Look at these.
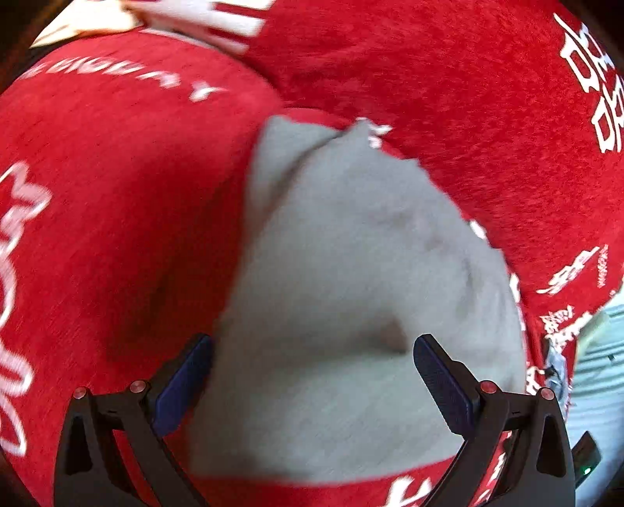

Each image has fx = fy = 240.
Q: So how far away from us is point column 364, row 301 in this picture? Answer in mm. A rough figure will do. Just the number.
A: 131
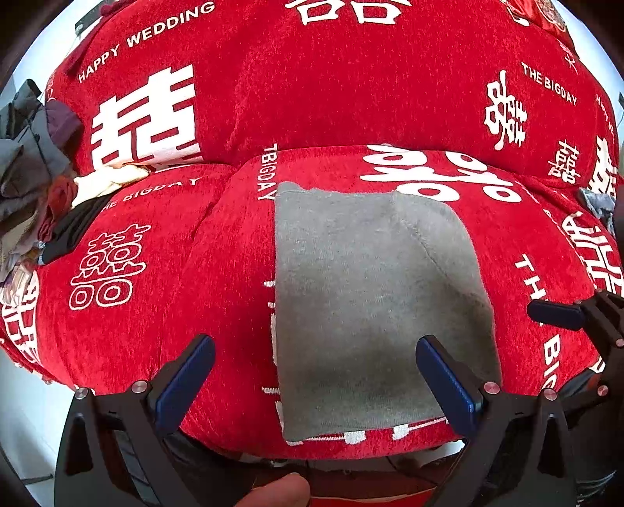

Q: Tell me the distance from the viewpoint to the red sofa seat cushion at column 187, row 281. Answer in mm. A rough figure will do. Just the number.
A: 286
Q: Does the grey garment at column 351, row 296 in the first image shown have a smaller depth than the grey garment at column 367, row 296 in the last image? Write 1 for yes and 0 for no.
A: 1
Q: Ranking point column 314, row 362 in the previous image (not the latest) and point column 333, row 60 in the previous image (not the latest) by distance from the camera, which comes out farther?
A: point column 333, row 60 in the previous image (not the latest)
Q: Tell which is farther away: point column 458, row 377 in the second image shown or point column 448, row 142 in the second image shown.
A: point column 448, row 142 in the second image shown
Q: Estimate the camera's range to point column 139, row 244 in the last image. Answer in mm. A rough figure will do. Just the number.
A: 318
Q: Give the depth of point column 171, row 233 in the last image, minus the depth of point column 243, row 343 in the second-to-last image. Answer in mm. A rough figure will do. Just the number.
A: 238
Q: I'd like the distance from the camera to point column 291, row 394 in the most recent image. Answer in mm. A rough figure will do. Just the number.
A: 164
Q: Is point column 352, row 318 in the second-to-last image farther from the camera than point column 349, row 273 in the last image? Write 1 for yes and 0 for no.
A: 0
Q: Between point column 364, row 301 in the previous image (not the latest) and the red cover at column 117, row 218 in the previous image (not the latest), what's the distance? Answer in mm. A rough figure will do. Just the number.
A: 148
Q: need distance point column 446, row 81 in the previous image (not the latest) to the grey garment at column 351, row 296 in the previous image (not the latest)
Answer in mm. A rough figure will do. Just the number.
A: 221
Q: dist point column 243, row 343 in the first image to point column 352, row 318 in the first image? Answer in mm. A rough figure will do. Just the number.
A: 58
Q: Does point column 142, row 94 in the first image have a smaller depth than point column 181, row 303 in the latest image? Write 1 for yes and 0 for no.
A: 1
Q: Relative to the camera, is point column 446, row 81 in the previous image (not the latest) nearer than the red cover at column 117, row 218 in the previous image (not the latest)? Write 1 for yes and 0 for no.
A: 0
